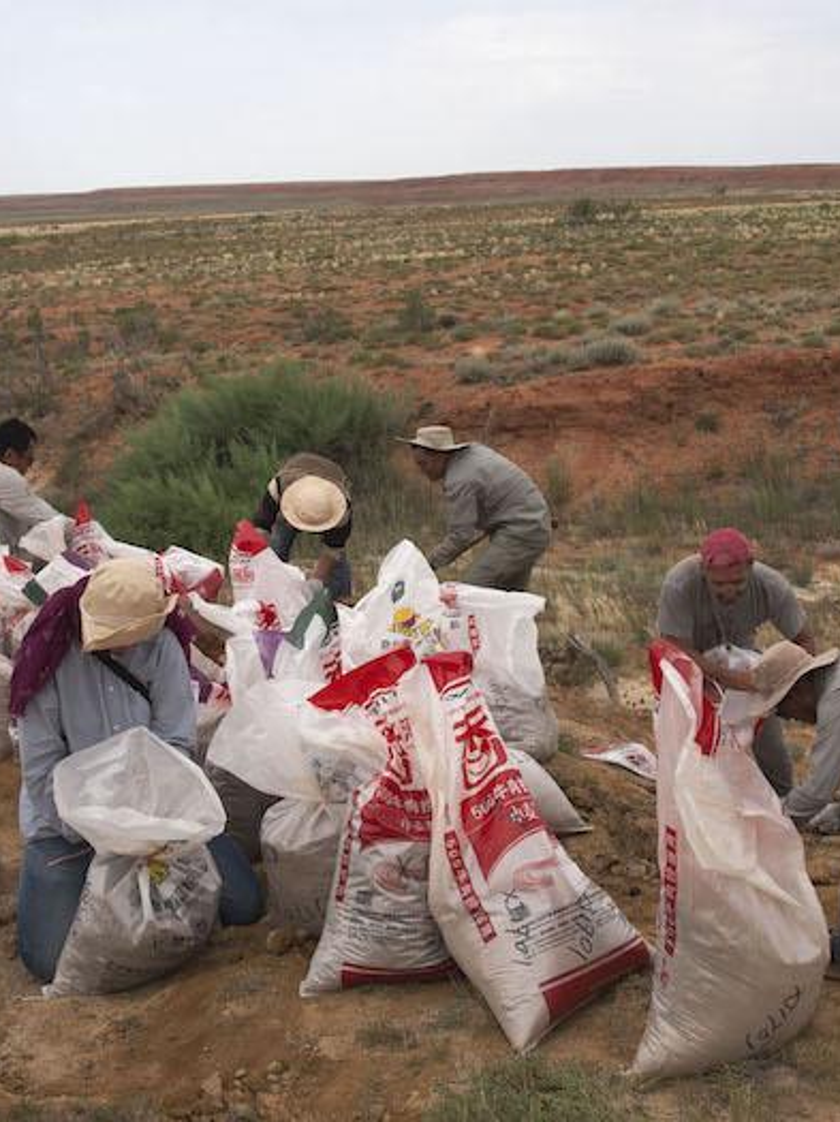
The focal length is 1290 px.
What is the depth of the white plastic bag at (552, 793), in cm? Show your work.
Edges: (511, 746), (578, 834)
Actual size ~ 30.5 cm
Size in pixels = sqrt((578 - 511)**2 + (834 - 746)**2) = 111 px
Depth = focal length * actual size / size in pixels = 1290 * 30.5 / 111 = 354.5 cm
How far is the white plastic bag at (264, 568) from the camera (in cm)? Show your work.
Edges: (231, 541), (308, 602)
Actual size ~ 33.8 cm
Size in pixels = sqrt((308 - 231)**2 + (602 - 541)**2) = 98 px
Depth = focal length * actual size / size in pixels = 1290 * 33.8 / 98 = 444.9 cm
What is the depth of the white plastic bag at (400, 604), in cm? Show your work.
Edges: (411, 541), (343, 669)
Actual size ~ 39.7 cm
Size in pixels = sqrt((411 - 343)**2 + (669 - 541)**2) = 145 px
Depth = focal length * actual size / size in pixels = 1290 * 39.7 / 145 = 353.2 cm
